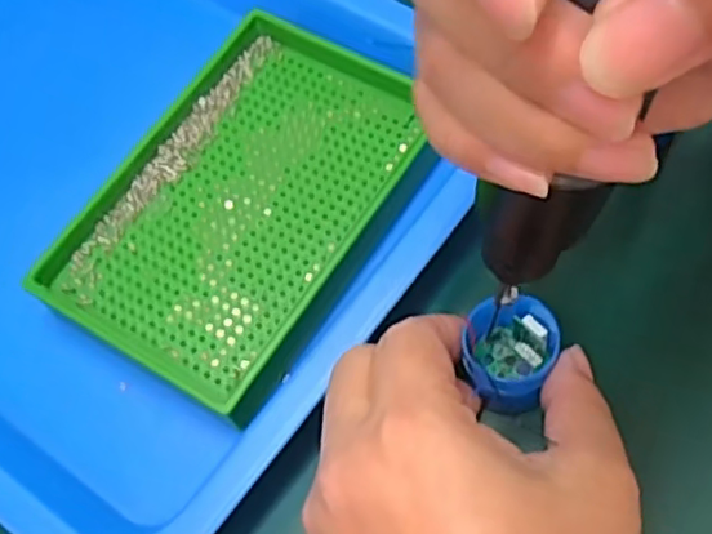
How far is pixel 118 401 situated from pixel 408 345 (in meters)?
0.129

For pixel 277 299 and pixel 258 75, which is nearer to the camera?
pixel 277 299

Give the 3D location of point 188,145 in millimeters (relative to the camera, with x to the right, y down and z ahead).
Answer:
(-62, -44, 305)

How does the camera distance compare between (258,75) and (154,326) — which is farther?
(258,75)

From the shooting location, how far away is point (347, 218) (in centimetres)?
28.6

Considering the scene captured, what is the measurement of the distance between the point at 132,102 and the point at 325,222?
0.498ft

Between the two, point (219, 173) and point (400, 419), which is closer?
point (400, 419)

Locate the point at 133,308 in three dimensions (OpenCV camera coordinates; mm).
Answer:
(-76, 15, 278)

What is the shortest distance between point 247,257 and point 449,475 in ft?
0.417

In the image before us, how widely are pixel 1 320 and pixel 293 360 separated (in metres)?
0.139

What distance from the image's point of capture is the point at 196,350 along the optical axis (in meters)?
0.267

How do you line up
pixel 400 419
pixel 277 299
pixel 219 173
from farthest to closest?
pixel 219 173, pixel 277 299, pixel 400 419

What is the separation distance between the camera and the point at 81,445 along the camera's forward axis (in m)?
0.275

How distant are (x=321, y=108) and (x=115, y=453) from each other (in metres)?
0.145

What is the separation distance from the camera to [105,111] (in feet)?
1.284

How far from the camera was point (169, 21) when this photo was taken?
1.224 ft

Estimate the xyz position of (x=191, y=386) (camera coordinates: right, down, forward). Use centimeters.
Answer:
(-5.3, 3.9, 26.1)

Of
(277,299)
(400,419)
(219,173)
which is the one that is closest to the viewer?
(400,419)

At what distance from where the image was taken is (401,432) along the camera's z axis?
0.612 feet

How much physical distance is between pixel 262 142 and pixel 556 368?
0.137m

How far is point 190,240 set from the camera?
288 millimetres

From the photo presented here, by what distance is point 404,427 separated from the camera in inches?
7.36

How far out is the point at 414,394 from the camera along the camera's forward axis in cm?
19.4
